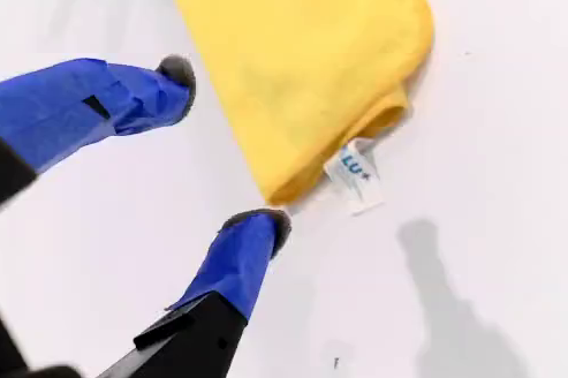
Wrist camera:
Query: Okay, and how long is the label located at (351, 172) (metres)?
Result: 0.030 meters
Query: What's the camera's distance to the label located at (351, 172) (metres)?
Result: 0.234 meters
